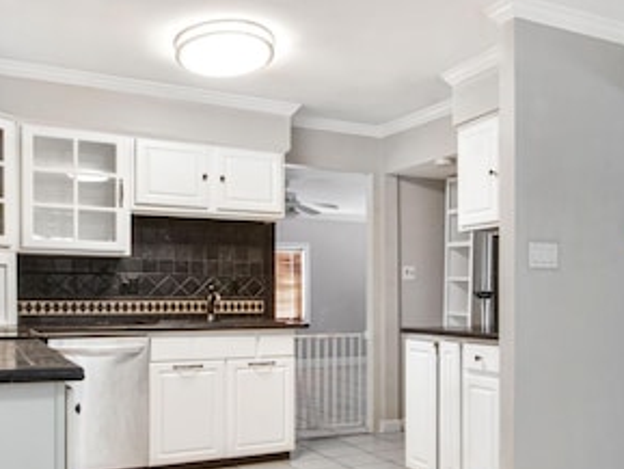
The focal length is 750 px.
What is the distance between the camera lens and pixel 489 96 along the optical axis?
4.06 metres

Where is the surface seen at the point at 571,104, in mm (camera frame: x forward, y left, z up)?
(3465, -1222, 614)

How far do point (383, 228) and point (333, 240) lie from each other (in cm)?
655

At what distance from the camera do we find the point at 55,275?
16.7ft

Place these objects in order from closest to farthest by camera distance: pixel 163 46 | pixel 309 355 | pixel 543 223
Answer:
pixel 543 223, pixel 163 46, pixel 309 355

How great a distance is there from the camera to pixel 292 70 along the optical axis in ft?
15.0

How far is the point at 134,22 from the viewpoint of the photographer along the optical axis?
390cm

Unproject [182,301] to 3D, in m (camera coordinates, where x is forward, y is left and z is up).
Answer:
(5.38, 0.86, -0.47)

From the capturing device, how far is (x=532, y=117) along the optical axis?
3373mm

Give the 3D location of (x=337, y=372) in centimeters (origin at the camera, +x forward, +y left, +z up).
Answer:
(600, -22, -111)

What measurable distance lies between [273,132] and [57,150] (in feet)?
4.30

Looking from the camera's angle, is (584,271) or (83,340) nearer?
(584,271)

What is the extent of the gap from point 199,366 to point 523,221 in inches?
90.4

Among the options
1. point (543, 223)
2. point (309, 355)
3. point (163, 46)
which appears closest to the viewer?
point (543, 223)

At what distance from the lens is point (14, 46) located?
4.37 m

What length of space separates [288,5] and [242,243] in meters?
2.30

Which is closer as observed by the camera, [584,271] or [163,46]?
[584,271]

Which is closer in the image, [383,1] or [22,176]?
[383,1]

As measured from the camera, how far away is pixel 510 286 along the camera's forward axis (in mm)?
3270

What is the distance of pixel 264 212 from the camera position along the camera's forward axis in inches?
206

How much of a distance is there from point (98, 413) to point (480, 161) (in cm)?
258

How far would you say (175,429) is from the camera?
4.61m

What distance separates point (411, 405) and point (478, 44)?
202 cm
